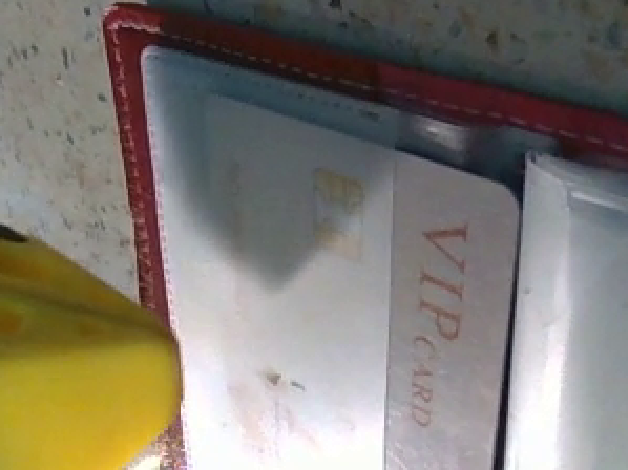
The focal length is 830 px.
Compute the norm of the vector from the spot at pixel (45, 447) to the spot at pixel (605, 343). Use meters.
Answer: About 0.07 m.
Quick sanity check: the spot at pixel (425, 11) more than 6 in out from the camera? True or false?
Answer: False.
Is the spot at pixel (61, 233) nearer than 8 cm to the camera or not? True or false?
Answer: False.
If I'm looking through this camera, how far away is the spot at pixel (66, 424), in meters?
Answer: About 0.11 m.
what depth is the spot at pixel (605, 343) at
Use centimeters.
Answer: About 9 cm.
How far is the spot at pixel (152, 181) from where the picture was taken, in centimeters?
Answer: About 14 cm.
